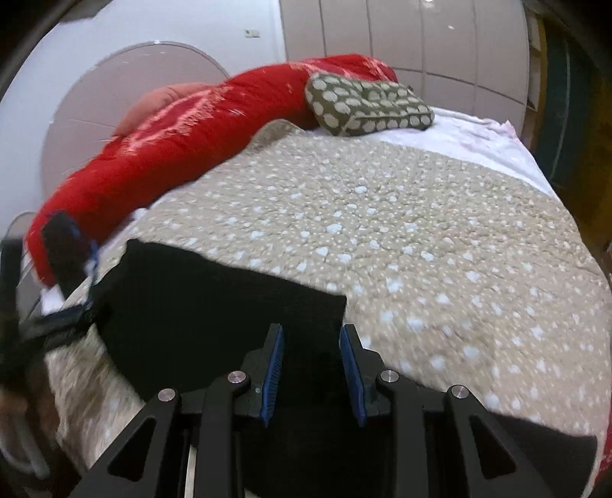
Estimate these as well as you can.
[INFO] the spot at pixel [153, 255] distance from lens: 9 in
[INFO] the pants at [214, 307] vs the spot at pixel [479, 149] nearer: The pants at [214, 307]
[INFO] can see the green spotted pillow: Yes
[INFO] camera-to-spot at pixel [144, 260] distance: 9 in
